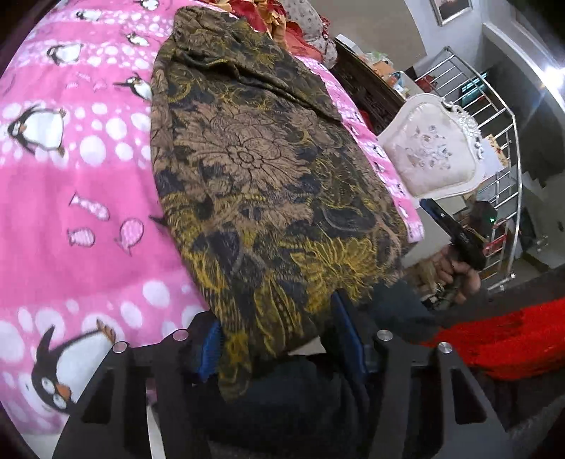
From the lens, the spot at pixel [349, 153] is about 15 in away.
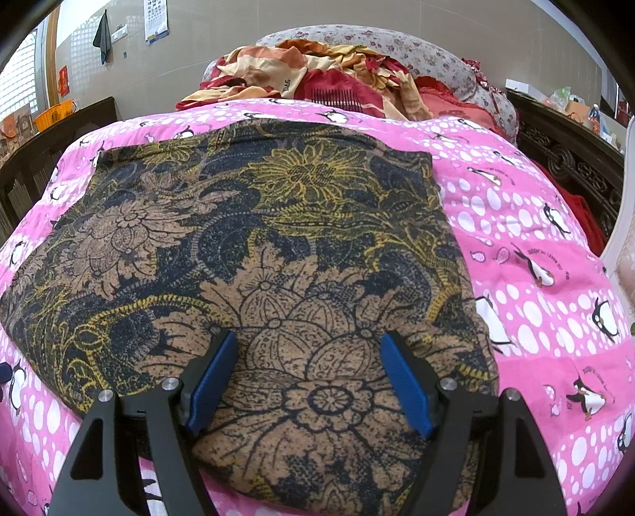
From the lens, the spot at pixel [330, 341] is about 5 in away.
